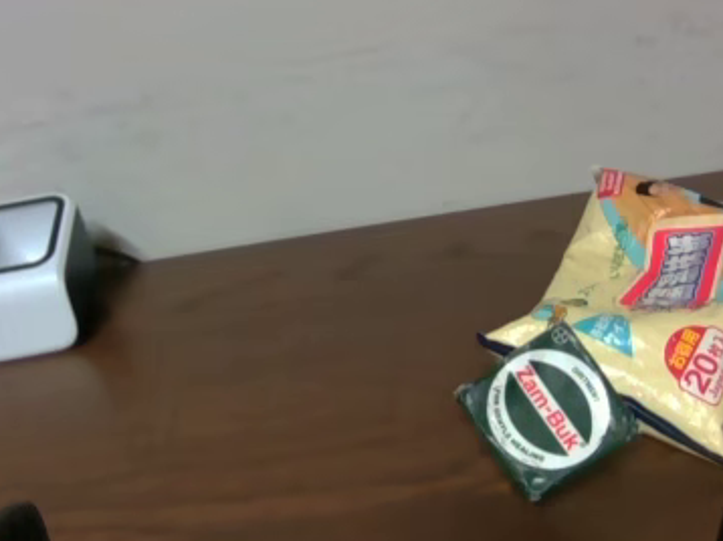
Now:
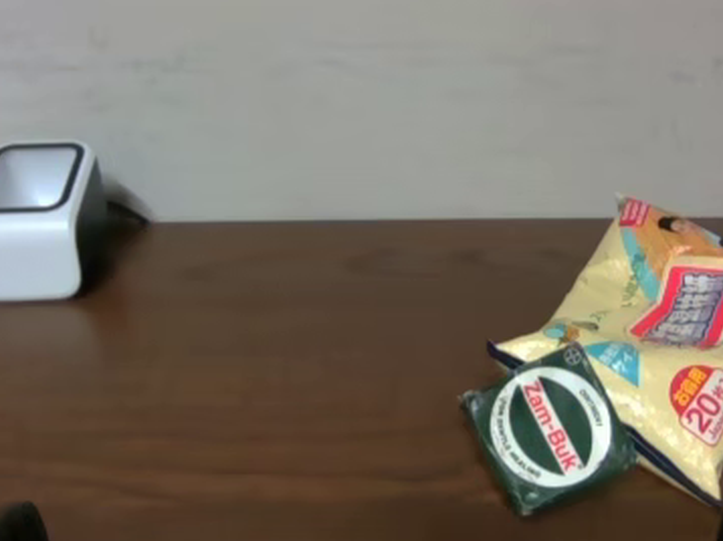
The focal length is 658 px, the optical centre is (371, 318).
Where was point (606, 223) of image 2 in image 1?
[586, 196]
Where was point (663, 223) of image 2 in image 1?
[641, 188]
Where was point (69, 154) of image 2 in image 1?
[50, 207]
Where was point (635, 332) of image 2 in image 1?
[624, 302]
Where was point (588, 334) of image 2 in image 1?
[577, 310]
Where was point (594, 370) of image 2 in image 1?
[584, 346]
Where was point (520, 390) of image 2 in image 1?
[512, 377]
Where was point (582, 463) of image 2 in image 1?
[584, 440]
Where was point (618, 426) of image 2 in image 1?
[616, 399]
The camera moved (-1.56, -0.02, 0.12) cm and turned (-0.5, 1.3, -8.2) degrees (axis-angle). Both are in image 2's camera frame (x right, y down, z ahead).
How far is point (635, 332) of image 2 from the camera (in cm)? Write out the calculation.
Match in image 1: (624, 302)
Lens distortion: small
Without the rotation = (624, 302) rotated by (0.5, -1.3, 8.2) degrees = (607, 331)
Parallax in x = 607 - 635 = -28 px
Pixels from centre = 607 - 371 = 236 px
Depth = (focal length × move right - pixels from centre × move ahead) / parallax = (658 × (-1.56) - 236 × 0.12) / (-28) = (-1026.48 - 28.32) / (-28) = -1054.8 / (-28) = 37.7 cm
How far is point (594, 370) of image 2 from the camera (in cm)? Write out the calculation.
Match in image 1: (584, 346)
Lens distortion: small
Without the rotation = (584, 346) rotated by (0.5, -1.3, 8.2) degrees = (562, 369)
Parallax in x = 562 - 594 = -32 px
Pixels from centre = 562 - 371 = 191 px
Depth = (focal length × move right - pixels from centre × move ahead) / parallax = (658 × (-1.56) - 191 × 0.12) / (-32) = (-1026.48 - 22.92) / (-32) = -1049.4 / (-32) = 32.8 cm
